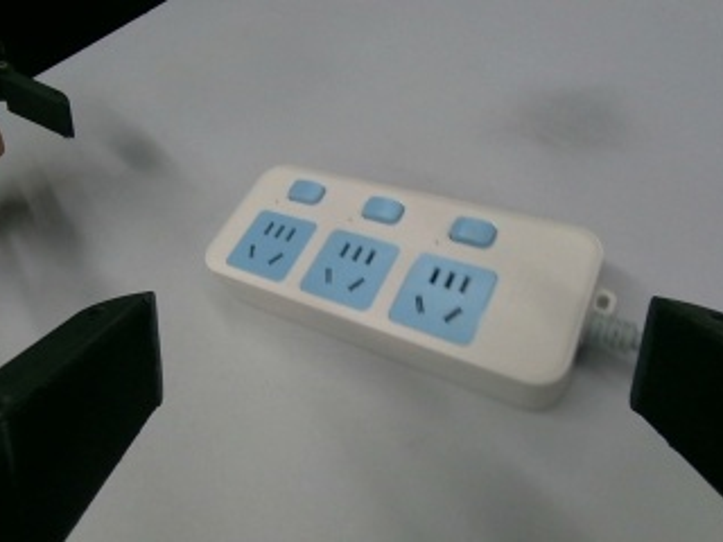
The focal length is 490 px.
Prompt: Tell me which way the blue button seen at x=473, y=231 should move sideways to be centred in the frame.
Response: left

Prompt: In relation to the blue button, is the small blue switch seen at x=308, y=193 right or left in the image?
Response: left

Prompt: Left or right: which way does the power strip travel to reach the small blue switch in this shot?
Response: left

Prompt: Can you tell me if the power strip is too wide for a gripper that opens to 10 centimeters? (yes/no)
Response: no

